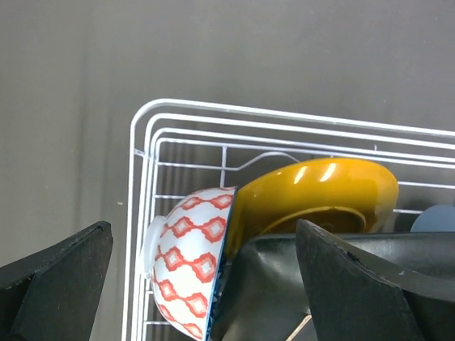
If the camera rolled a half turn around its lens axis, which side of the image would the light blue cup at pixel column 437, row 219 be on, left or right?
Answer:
left
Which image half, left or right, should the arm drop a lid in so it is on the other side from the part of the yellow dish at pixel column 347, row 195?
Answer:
left
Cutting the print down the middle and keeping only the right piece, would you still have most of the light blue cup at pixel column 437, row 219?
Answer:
yes
